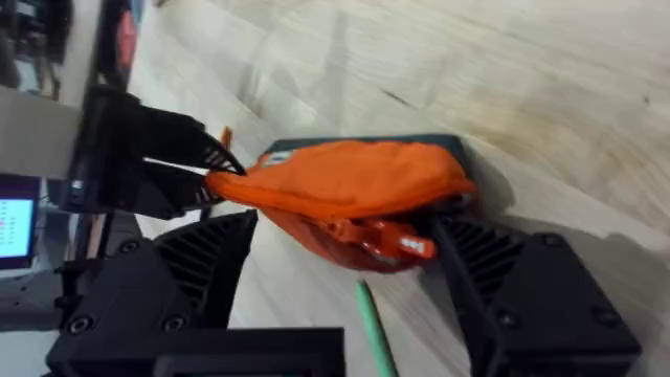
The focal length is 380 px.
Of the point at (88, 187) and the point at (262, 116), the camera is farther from the point at (262, 116).
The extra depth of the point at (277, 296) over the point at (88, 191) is 4 in.
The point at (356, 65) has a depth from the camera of 13 in.
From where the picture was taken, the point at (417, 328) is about 10 in away.
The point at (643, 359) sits 7 in from the camera.
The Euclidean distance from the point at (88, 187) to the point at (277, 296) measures 8 in.
